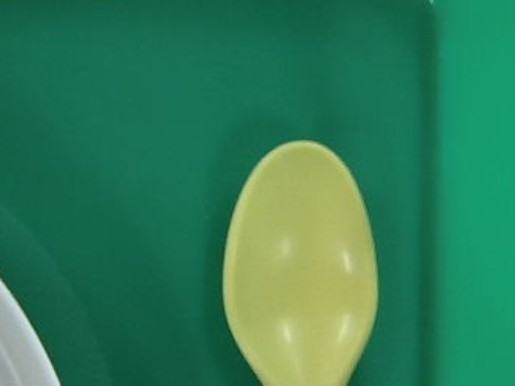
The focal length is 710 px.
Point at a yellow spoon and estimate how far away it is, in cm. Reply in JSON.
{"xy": [299, 279], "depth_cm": 15.4}
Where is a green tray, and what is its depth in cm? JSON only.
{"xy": [66, 11], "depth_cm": 16.4}
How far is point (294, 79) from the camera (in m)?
0.167
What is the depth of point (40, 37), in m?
0.163
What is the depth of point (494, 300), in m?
0.149
